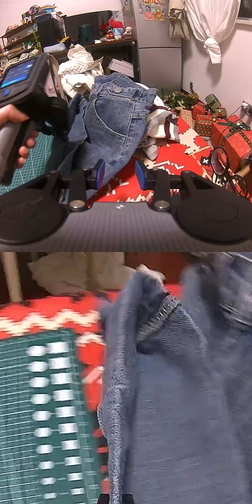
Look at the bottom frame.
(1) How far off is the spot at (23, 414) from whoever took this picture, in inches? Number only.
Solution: 9.7
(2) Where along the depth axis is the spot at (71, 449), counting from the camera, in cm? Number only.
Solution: 23.0
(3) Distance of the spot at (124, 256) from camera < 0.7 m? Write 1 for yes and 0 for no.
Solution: 0
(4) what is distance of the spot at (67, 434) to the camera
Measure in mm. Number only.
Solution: 237
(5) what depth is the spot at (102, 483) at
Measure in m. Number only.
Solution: 0.214
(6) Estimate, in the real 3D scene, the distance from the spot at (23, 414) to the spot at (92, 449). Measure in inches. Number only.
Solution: 2.4
